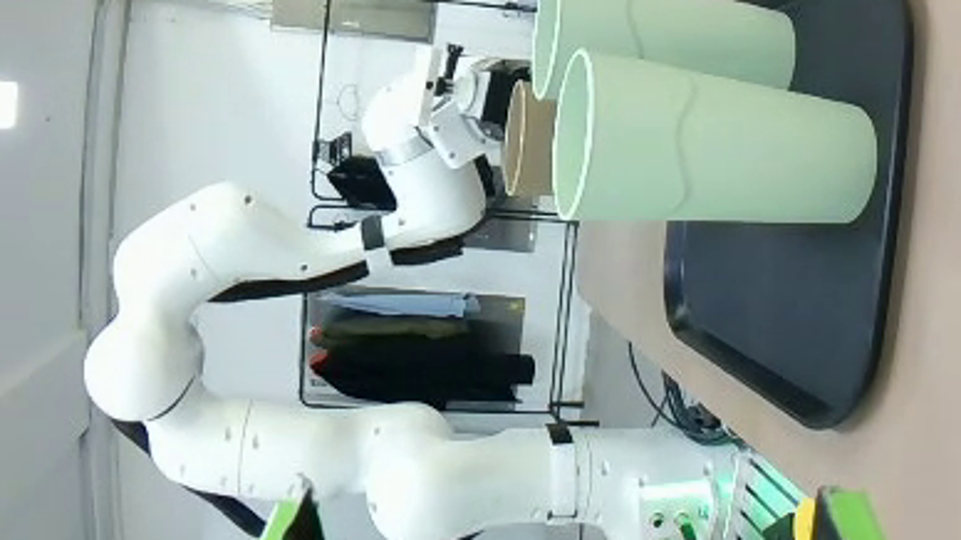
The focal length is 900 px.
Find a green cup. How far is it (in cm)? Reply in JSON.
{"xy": [657, 142], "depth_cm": 41.6}
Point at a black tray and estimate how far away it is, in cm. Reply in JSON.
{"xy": [778, 303], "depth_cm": 56.0}
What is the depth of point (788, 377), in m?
0.537
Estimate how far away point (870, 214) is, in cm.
45.2
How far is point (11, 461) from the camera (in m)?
3.024
